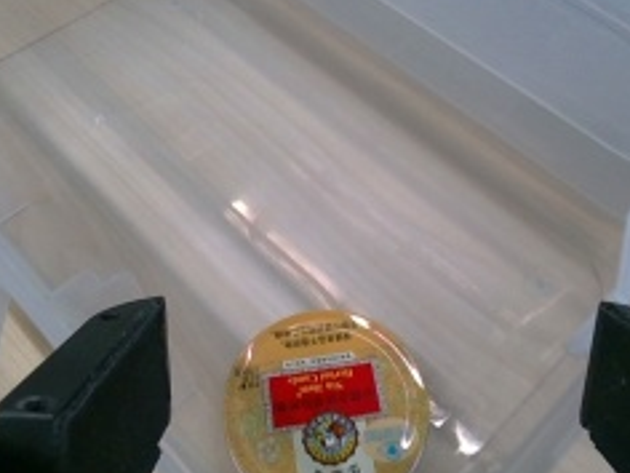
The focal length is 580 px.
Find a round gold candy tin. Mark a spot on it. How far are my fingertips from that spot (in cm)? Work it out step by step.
Where the fingertips would meet: pixel (365, 322), depth ~ 11.2 cm
Round gold candy tin: pixel (327, 391), depth ~ 19.5 cm
Forward = object depth - fingertip depth = 19.5 - 11.2 = 8.3 cm
Right of the fingertips ~ -0.6 cm
Down from the fingertips ~ 2.8 cm
Total distance = sqrt(forward**2 + right**2 + down**2) = sqrt(8.3**2 + (-0.6)**2 + 2.8**2) = 8.8 cm
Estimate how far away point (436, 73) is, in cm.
30.4
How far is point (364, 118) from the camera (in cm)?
29.0
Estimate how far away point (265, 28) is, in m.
0.32
